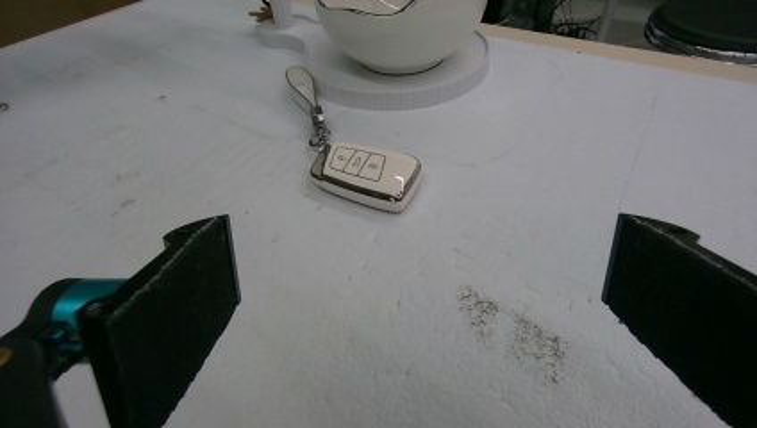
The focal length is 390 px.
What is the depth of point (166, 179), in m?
0.260
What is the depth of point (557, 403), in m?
0.145
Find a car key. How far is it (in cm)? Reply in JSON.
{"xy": [368, 173], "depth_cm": 22.4}
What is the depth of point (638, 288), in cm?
8.1
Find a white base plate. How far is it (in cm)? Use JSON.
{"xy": [354, 86], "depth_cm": 30.6}
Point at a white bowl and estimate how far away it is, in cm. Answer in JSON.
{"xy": [399, 34], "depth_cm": 26.7}
